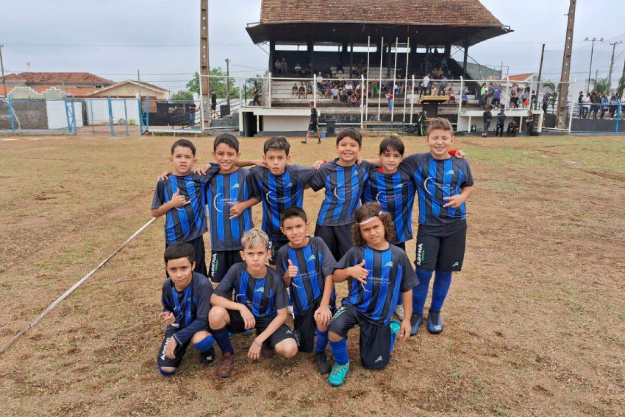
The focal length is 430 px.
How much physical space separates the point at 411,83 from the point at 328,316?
2666cm

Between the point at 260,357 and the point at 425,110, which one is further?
the point at 425,110

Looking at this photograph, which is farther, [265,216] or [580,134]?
[580,134]

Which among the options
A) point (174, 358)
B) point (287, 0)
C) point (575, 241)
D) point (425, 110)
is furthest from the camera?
point (287, 0)

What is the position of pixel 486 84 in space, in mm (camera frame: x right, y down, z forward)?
(10071, -7150, 24594)

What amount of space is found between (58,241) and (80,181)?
4.65 m

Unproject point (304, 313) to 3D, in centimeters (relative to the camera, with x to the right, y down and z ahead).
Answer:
(-6, 79, 322)

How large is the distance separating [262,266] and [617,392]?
244 centimetres

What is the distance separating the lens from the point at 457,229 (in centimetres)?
350

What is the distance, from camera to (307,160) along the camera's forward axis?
1280 centimetres

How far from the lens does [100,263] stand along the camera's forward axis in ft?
16.2

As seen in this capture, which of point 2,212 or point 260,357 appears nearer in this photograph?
point 260,357

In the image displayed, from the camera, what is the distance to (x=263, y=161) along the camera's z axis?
12.2ft

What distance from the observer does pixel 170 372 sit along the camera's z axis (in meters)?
2.91

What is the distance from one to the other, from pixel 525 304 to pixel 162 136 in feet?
71.8

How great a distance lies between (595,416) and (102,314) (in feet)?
12.3

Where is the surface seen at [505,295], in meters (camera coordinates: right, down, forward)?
(1.86, 0.84, 4.11)

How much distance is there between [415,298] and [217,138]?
2.12 m

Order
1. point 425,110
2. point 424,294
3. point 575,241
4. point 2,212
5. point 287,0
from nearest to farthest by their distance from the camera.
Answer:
1. point 424,294
2. point 575,241
3. point 2,212
4. point 425,110
5. point 287,0

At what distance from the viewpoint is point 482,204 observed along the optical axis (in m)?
7.76

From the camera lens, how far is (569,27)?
1005 inches

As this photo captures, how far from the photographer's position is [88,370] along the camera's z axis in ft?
9.66

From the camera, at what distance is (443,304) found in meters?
3.91
